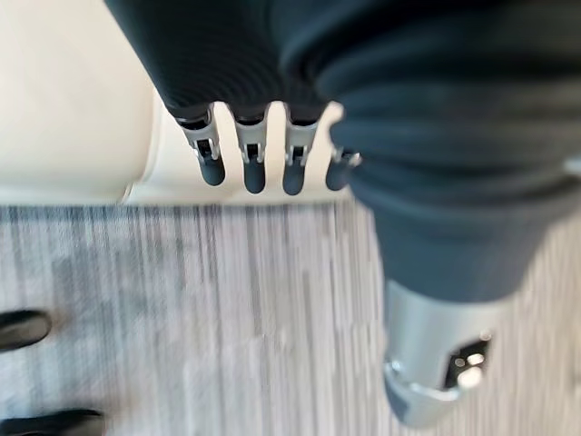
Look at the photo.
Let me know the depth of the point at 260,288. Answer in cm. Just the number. 72.5
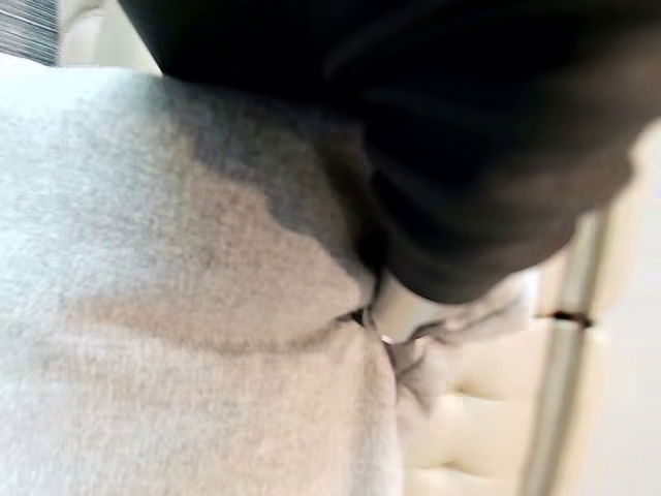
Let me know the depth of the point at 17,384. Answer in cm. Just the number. 7.6
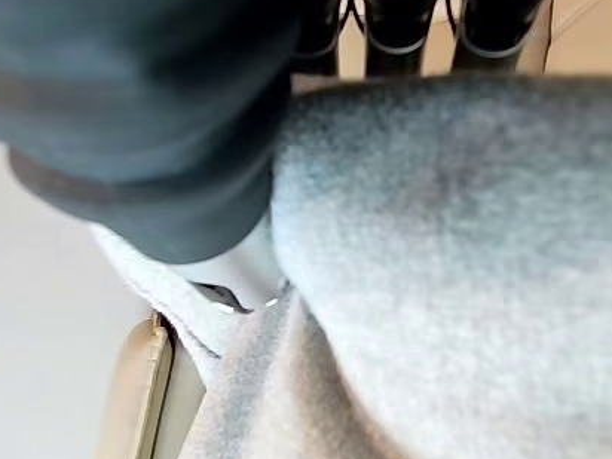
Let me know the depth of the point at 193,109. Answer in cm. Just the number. 5.7
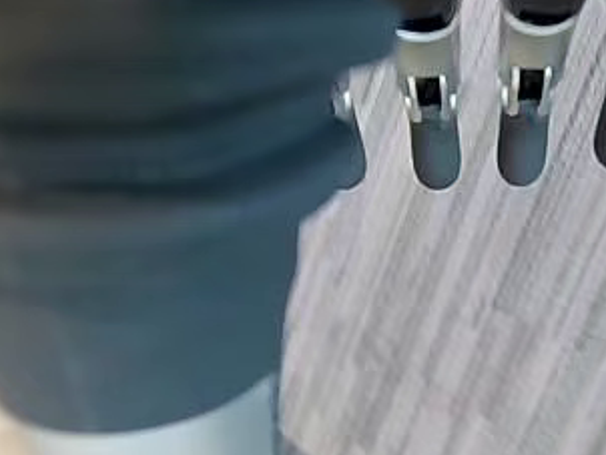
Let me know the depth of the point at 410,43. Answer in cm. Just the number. 13.8
